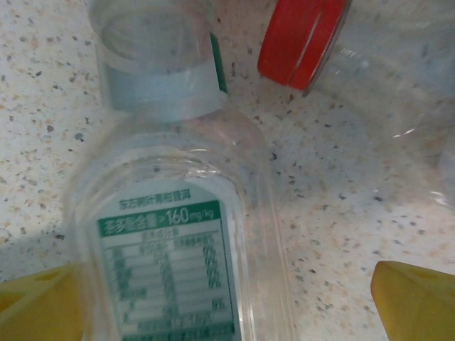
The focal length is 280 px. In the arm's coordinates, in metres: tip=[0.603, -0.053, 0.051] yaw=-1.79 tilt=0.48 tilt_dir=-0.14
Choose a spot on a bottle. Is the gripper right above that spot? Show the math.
Bottle: at (171, 217)
Where the gripper would land: (232, 276)
Error right in the image ≈ -0.013 m
Error up in the image ≈ 0.025 m
Image right, in the arm's axes = (cos(yaw), sin(yaw)) = (cos(-1.79), sin(-1.79)) = (-0.217, -0.976)
Image up, in the arm's axes = (-sin(yaw), cos(yaw)) = (0.976, -0.217)
Move = error right * image right + error up * image up = -0.013 * (-0.217, -0.976) + 0.025 * (0.976, -0.217) = (0.027, 0.007) m
Target = tip + move = (0.603, -0.053) + (0.027, 0.007) = (0.630, -0.046) m
Length of the move = sqrt(0.027^2 + 0.007^2) = 0.028 m
Lined up (within 0.02 m)? 0.028 >= 0.02, so no
